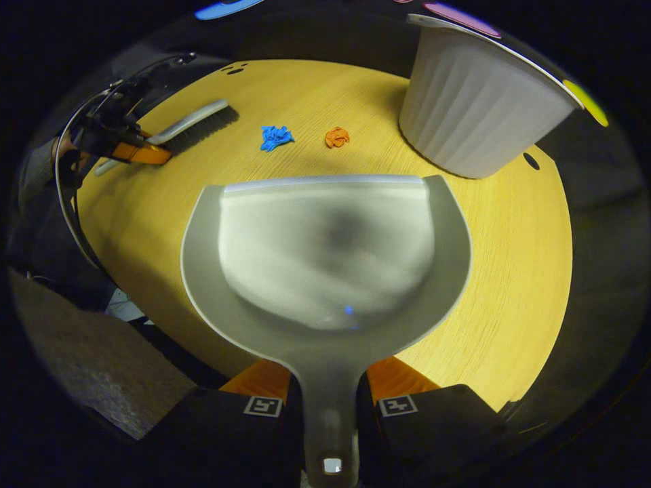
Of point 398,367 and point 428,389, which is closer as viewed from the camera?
point 428,389

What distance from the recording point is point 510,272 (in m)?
0.21

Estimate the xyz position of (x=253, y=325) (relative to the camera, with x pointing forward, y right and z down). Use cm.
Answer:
(13.5, -5.0, 6.4)

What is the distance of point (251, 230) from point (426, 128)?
0.25m

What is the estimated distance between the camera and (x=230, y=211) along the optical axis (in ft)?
0.57

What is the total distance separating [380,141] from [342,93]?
0.18 metres

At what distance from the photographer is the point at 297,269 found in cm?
16.6

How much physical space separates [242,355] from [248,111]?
17.36 inches

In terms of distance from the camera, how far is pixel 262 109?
1.040 ft

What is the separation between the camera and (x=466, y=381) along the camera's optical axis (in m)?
0.17

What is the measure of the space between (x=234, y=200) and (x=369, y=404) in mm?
191

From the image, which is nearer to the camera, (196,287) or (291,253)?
(196,287)

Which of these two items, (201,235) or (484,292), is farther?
(484,292)

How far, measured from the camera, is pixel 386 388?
0.08m

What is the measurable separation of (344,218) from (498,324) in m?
0.25

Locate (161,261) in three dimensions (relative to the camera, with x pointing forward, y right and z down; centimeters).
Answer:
(22.7, -21.9, 2.4)

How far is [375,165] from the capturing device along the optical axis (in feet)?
0.88

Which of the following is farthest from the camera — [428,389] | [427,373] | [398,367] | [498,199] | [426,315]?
[498,199]

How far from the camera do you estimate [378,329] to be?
13.6 centimetres

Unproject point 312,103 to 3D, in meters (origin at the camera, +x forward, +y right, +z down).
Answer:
(0.319, -0.025, -0.293)

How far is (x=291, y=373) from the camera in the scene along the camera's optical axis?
0.10 metres

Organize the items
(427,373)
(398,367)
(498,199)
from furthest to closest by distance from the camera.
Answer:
(498,199)
(427,373)
(398,367)
